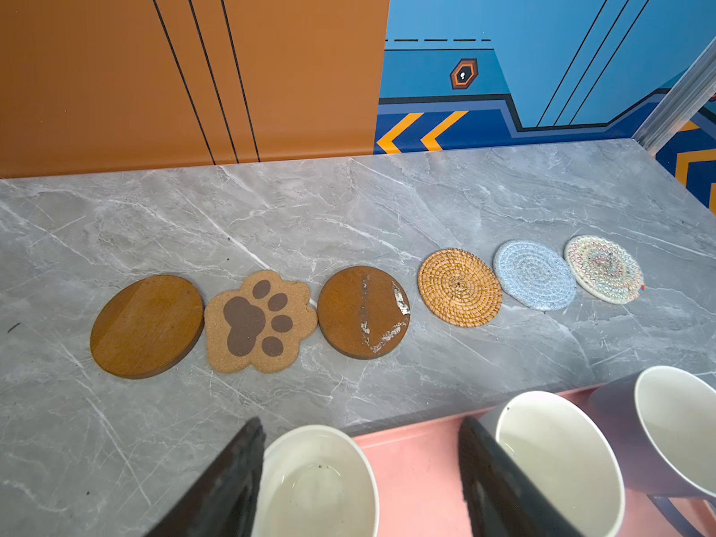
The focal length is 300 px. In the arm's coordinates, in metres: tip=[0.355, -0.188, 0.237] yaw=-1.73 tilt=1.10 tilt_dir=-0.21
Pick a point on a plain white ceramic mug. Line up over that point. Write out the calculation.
Plain white ceramic mug: pixel (315, 483)
Spot straight below the gripper: (336, 478)
Error right in the image ≈ -0.018 m
Error up in the image ≈ -0.003 m
Image right, in the arm's axes = (cos(yaw), sin(yaw)) = (cos(-1.73), sin(-1.73)) = (-0.159, -0.987)
Image up, in the arm's axes = (-sin(yaw), cos(yaw)) = (0.987, -0.159)
Move = error right · image right + error up · image up = -0.018 · (-0.159, -0.987) + (-0.003) · (0.987, -0.159) = (0.000, 0.018) m
Goal = tip + move = (0.355, -0.188) + (0.000, 0.018) = (0.355, -0.170) m
Length of the move = √(0.000² + 0.018²) = 0.018 m
Lined up to begin with (within 0.02 m)? 0.018 < 0.02, so yes
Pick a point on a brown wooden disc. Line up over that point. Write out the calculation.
Brown wooden disc: pixel (148, 326)
Spot straight below the gripper: (336, 478)
Error right in the image ≈ -0.206 m
Error up in the image ≈ 0.129 m
Image right, in the arm's axes = (cos(yaw), sin(yaw)) = (cos(-1.73), sin(-1.73)) = (-0.159, -0.987)
Image up, in the arm's axes = (-sin(yaw), cos(yaw)) = (0.987, -0.159)
Move = error right · image right + error up · image up = -0.206 · (-0.159, -0.987) + 0.129 · (0.987, -0.159) = (0.160, 0.183) m
Goal = tip + move = (0.355, -0.188) + (0.160, 0.183) = (0.515, -0.005) m
Length of the move = √(0.160² + 0.183²) = 0.243 m
Lined up to begin with (within 0.02 m)? 0.243 ≥ 0.02, so no
